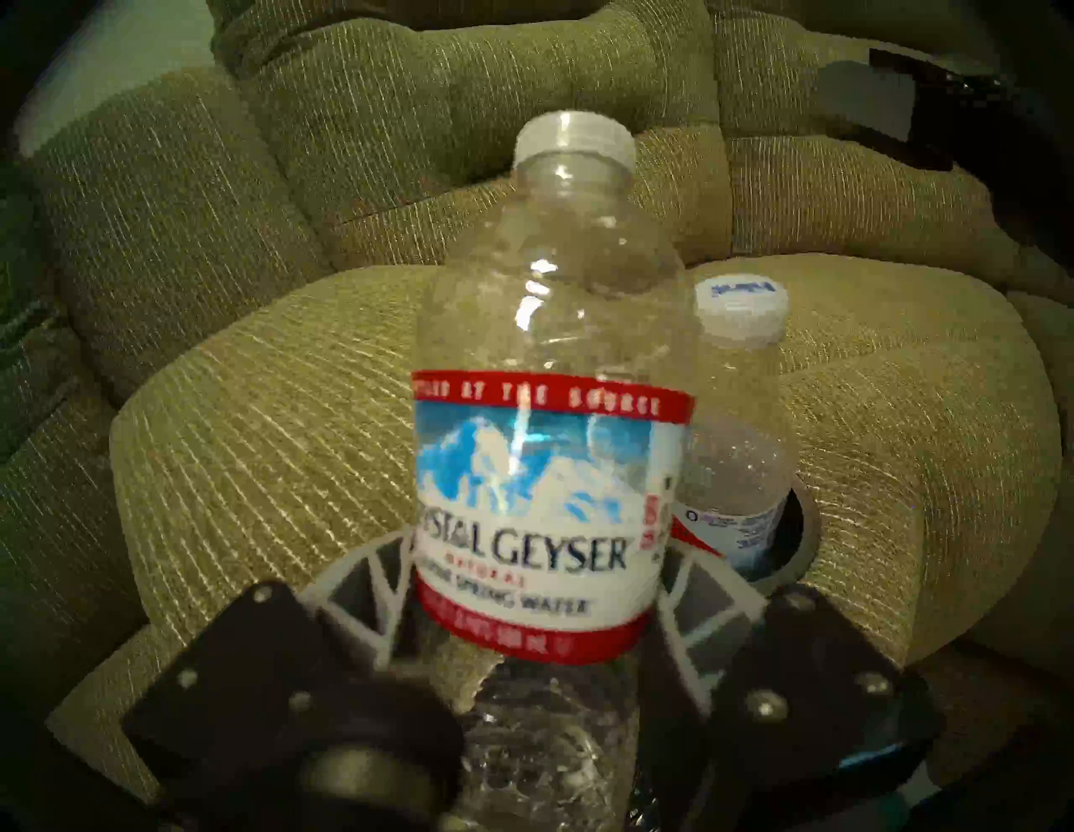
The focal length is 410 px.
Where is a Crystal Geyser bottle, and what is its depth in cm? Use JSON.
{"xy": [553, 408], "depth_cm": 7.0}
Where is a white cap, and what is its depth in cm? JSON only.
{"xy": [572, 131], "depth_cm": 9.3}
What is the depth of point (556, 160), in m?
0.095
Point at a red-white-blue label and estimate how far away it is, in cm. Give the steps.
Location: (550, 475)
Opposite edges: (522, 657), (554, 374)
Size in pixels = sqrt((554 - 522)^2 + (657 - 374)^2) = 285 px
Real size: about 5.2 cm
Distance = focal length * real size / size in pixels = 410 * 5.2 / 285 = 7.5 cm
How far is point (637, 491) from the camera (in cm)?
7.5
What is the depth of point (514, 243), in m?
0.089
